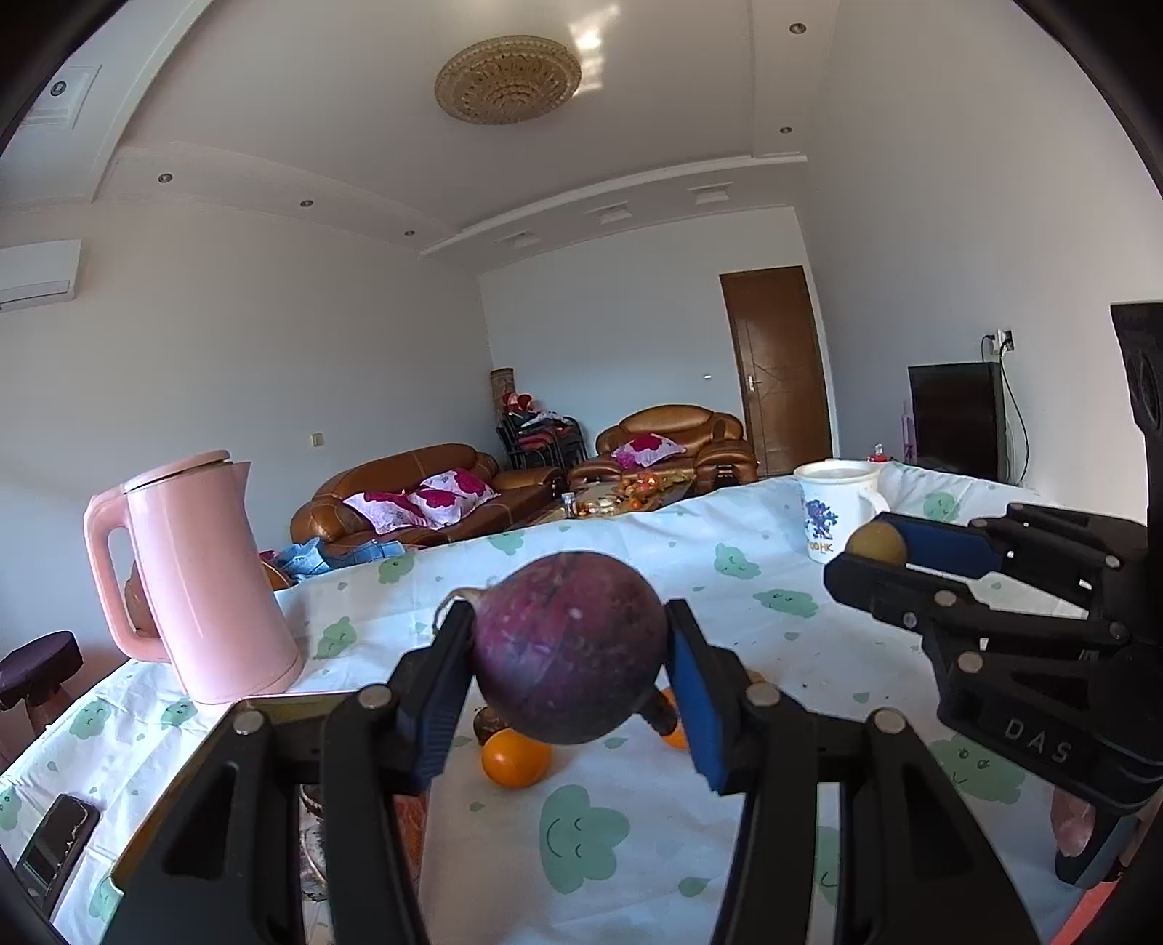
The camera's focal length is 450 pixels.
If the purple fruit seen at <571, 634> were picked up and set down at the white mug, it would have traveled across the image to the right.
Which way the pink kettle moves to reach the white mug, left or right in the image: right.
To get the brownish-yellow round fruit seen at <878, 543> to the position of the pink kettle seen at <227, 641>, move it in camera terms 16 in to the left, 4 in down and 6 in forward.
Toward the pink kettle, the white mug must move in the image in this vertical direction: down.
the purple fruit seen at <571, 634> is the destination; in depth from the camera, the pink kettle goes closer
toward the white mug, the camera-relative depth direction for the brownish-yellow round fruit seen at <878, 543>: farther
